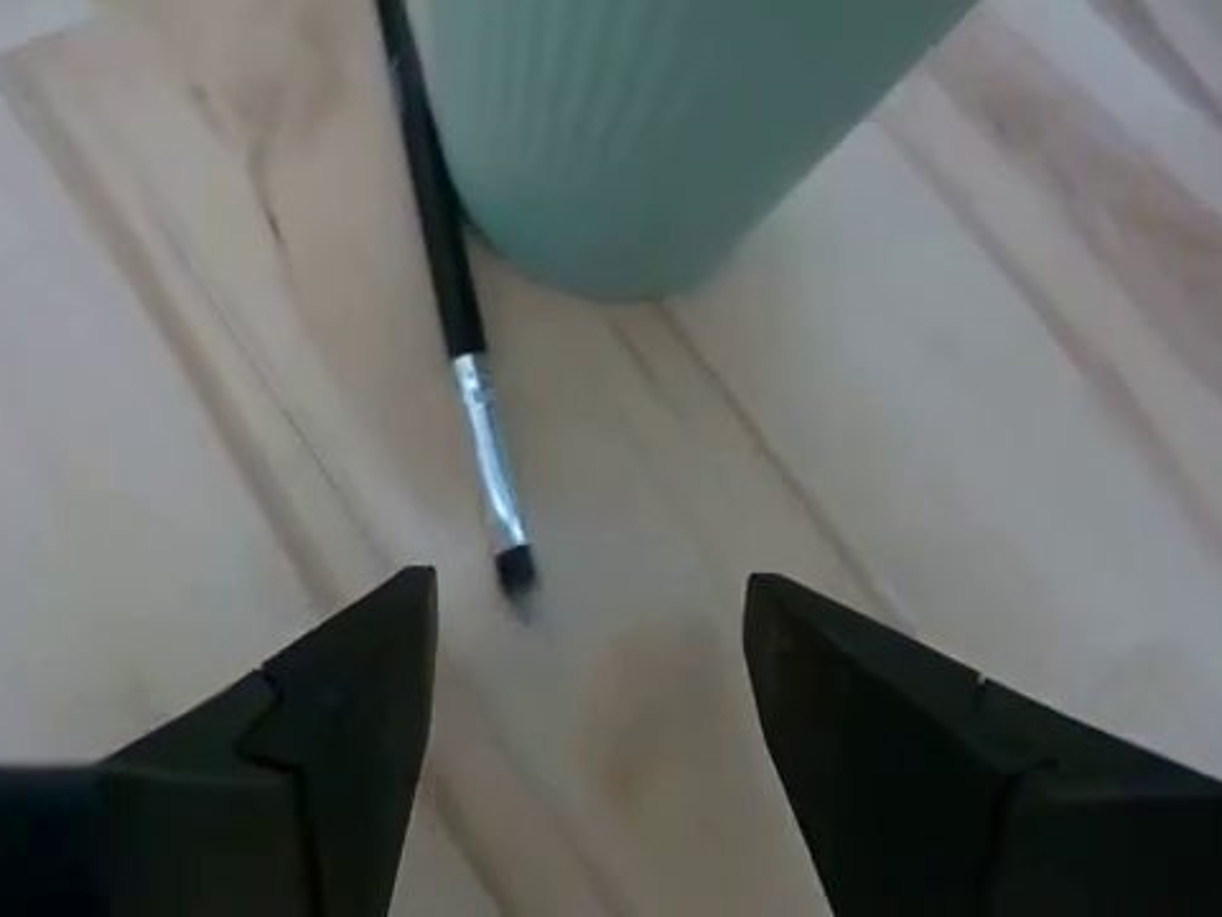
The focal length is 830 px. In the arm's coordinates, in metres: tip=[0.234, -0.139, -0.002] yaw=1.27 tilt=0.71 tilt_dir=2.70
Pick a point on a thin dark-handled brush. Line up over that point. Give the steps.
Thin dark-handled brush: pixel (428, 174)
Where the gripper would land: (577, 622)
Gap right in the image ≈ -0.025 m
Gap up in the image ≈ 0.073 m
Image right, in the arm's axes = (cos(yaw), sin(yaw)) = (cos(1.27), sin(1.27)) = (0.296, 0.955)
Image up, in the arm's axes = (-sin(yaw), cos(yaw)) = (-0.955, 0.296)
Move = gap right * image right + gap up * image up = -0.025 * (0.296, 0.955) + 0.073 * (-0.955, 0.296) = (-0.077, -0.002) m
Target = tip + move = (0.234, -0.139) + (-0.077, -0.002) = (0.157, -0.141) m
Length of the move = sqrt((-0.077)^2 + (-0.002)^2) = 0.077 m
Lined up to begin with (within 0.02 m)? 0.077 >= 0.02, so no
